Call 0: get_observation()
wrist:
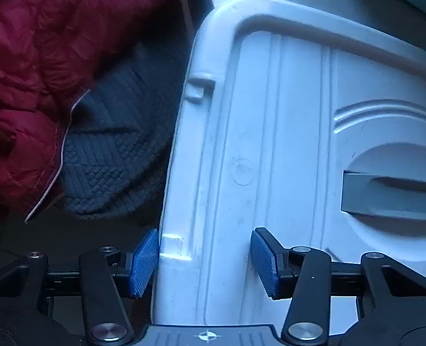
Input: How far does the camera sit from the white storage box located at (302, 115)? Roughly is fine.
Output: 0.18m or so.
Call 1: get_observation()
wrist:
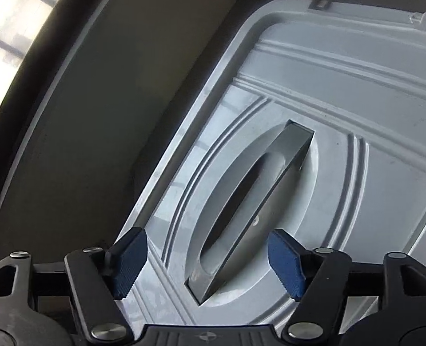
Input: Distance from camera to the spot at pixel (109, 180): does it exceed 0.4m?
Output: yes
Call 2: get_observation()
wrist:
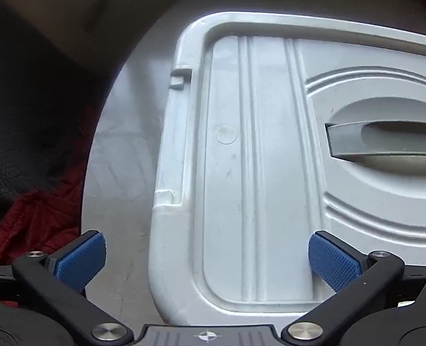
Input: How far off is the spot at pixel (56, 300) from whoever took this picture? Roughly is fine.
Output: About 0.07m from the camera.
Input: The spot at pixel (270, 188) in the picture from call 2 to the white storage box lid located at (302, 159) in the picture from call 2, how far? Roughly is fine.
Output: They're about 0.02m apart.
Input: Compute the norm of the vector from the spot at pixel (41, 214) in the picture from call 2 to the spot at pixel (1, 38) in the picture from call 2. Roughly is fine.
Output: About 0.40m.
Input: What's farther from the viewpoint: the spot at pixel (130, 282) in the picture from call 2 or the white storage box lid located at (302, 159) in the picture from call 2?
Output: The spot at pixel (130, 282) in the picture from call 2, I'd say.
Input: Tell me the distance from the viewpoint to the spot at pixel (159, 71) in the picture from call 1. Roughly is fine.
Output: It's about 0.70m away.
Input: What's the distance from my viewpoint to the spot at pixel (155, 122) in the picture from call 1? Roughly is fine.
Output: About 0.76m from the camera.
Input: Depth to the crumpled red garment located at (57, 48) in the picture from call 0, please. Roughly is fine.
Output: The crumpled red garment located at (57, 48) in the picture from call 0 sits about 0.43m away.
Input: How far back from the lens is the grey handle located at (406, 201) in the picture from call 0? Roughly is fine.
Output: Around 0.19m.
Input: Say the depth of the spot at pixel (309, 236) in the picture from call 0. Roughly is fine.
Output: Somewhere near 0.17m.
